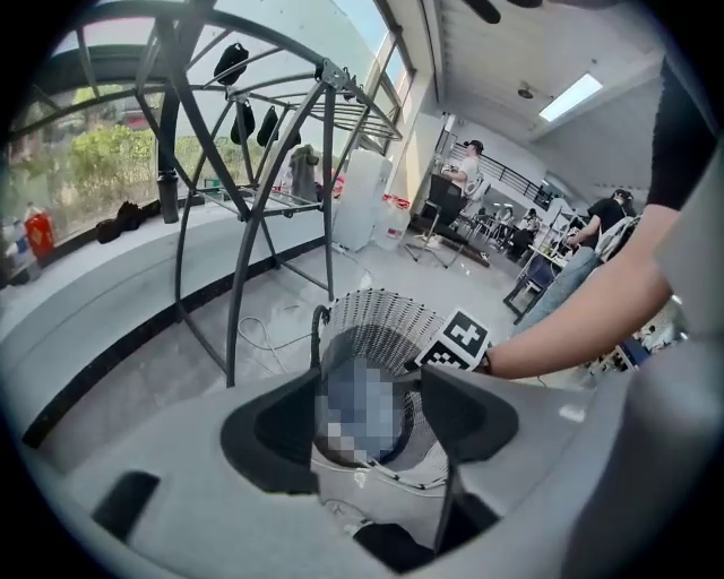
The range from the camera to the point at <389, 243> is 179 centimeters.
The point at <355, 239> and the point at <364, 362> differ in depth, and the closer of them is the point at <364, 362>.
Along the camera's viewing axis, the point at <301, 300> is 88 centimeters out.
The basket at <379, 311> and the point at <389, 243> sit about 140 centimeters from each other.
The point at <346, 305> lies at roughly 43 centimeters from the camera.
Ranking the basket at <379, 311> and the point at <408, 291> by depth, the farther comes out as the point at <408, 291>.
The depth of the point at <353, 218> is 137 centimeters.
